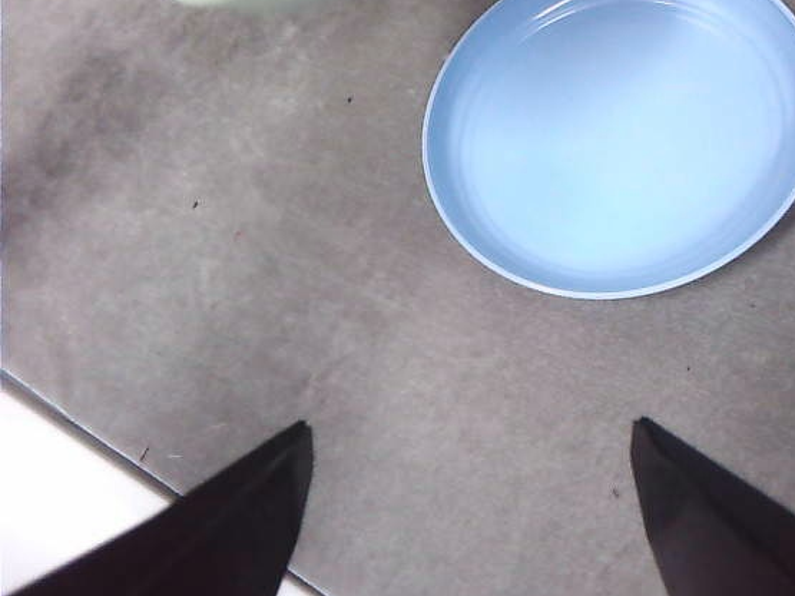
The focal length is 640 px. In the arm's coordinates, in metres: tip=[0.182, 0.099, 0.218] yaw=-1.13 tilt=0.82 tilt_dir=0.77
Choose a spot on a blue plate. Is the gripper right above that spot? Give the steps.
Blue plate: pixel (625, 119)
Spot straight below the gripper: (610, 511)
Gap right in the image ≈ 0.024 m
Gap up in the image ≈ 0.203 m
Image right, in the arm's axes = (cos(yaw), sin(yaw)) = (cos(-1.13), sin(-1.13)) = (0.427, -0.904)
Image up, in the arm's axes = (-sin(yaw), cos(yaw)) = (0.904, 0.427)
Move = gap right × image right + gap up × image up = 0.024 × (0.427, -0.904) + 0.203 × (0.904, 0.427) = (0.194, 0.065) m
Target = tip + move = (0.182, 0.099) + (0.194, 0.065) = (0.376, 0.164) m
Distance to move = √(0.194² + 0.065²) = 0.205 m
Lined up (within 0.02 m)? 0.205 ≥ 0.02, so no
